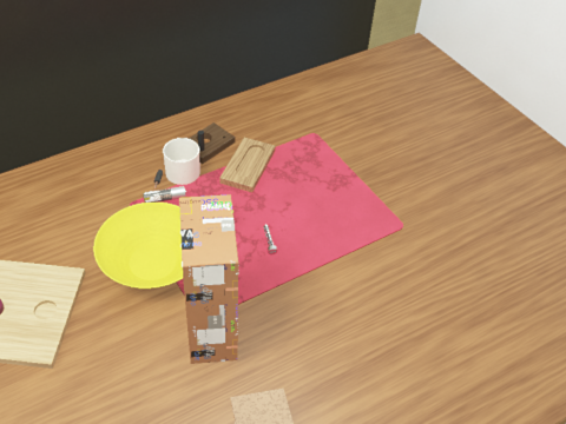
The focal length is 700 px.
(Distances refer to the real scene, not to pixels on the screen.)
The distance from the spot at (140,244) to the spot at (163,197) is 9.4 centimetres.
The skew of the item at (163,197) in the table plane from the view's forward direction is 71°.
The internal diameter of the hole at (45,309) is 3.1 centimetres.
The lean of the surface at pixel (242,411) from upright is 82°.
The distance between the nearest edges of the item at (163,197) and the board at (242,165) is 6.0 centimetres.
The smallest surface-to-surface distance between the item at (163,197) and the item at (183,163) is 1.6 centimetres.
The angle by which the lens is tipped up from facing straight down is 43°.
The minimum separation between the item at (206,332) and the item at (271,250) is 9.0 centimetres.
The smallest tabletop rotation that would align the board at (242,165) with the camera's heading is 16°.
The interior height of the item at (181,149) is 4.7 centimetres.
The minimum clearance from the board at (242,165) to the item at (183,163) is 3.8 centimetres.
